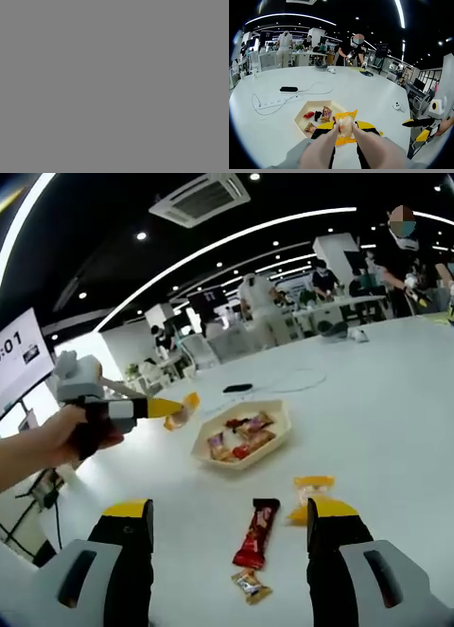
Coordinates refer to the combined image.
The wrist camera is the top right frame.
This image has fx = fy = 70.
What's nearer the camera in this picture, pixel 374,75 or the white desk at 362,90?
the white desk at 362,90
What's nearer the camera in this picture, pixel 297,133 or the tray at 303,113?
pixel 297,133
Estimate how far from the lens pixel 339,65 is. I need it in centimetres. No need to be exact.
about 145cm
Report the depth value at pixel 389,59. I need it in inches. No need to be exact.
about 195in
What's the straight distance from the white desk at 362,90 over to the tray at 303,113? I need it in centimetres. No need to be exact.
about 48cm
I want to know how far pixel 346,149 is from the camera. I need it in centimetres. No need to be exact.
about 17cm
